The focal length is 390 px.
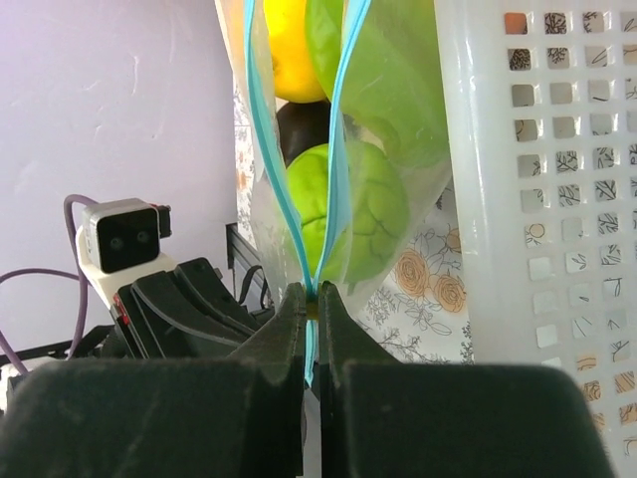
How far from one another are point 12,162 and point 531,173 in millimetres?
685

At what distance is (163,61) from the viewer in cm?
61.5

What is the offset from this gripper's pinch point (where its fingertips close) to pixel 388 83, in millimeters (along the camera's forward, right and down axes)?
(9, 30, -84)

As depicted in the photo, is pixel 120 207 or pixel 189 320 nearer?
pixel 189 320

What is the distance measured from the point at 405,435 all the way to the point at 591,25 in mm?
144

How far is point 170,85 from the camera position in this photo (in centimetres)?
63.1

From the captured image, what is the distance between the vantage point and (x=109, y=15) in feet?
1.848

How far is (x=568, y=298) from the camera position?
0.120 meters

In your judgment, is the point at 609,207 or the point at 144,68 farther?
the point at 144,68

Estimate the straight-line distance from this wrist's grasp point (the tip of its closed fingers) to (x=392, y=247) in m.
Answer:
0.048

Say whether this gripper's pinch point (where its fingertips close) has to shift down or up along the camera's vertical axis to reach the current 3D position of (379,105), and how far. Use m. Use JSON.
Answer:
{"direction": "up", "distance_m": 0.076}

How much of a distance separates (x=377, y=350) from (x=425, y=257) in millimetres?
216

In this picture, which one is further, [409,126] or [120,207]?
[120,207]

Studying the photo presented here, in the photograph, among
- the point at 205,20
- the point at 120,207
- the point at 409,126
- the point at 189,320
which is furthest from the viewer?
the point at 205,20

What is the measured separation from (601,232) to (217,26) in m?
0.671

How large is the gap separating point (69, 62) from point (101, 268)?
18.49 inches

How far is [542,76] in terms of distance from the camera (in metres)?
0.116

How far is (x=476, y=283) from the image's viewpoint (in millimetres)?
119

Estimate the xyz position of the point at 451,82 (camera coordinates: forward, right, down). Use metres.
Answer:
(0.117, 0.040, -0.049)

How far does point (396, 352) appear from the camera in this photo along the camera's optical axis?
340mm

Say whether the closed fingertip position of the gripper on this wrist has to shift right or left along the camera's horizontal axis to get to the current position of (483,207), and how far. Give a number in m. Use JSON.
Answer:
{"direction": "right", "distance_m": 0.050}

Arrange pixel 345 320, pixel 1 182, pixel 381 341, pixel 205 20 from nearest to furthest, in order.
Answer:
pixel 345 320, pixel 381 341, pixel 1 182, pixel 205 20

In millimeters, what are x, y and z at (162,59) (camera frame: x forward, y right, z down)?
(614, -247, -291)

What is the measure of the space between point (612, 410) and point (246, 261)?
626 millimetres

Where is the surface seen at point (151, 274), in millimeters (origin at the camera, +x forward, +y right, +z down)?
(244, -105, 19)

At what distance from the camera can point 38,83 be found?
1.802 ft

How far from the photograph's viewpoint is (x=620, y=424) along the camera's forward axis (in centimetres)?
12.8
